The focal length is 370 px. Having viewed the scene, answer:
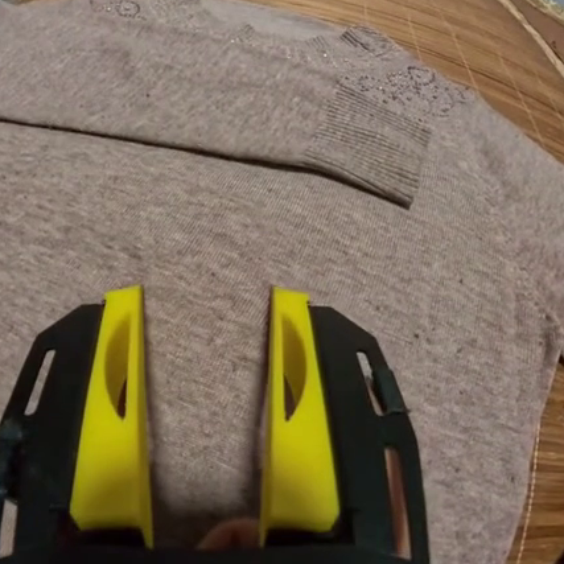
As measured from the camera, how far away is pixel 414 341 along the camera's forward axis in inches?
6.88

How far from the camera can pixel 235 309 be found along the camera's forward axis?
16.4 cm

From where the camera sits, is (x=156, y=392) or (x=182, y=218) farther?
(x=182, y=218)

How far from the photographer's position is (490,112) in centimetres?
29.3

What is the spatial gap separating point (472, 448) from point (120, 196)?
216 mm

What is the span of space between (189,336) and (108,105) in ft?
0.548

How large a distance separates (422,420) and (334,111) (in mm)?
195

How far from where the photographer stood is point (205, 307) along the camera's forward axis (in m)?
0.161

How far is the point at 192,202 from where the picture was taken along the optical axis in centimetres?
18.5

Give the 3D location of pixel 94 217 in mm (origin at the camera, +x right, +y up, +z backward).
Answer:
(-94, 35, -171)

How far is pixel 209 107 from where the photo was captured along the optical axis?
22.0 centimetres

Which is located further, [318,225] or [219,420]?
[318,225]

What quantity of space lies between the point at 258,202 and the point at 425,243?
0.096 meters

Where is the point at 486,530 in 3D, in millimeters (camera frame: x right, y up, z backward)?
(103, -111, -139)

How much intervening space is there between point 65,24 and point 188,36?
118 millimetres

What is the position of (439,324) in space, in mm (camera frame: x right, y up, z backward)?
(81, -20, -182)

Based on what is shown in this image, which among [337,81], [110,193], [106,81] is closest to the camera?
[110,193]

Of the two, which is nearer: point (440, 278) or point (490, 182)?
point (440, 278)

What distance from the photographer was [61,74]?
216 millimetres

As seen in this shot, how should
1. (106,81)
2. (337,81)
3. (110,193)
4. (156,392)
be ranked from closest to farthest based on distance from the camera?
(156,392), (110,193), (106,81), (337,81)

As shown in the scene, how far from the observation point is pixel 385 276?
188mm

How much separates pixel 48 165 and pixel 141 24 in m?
0.178

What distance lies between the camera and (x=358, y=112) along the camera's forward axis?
244 millimetres
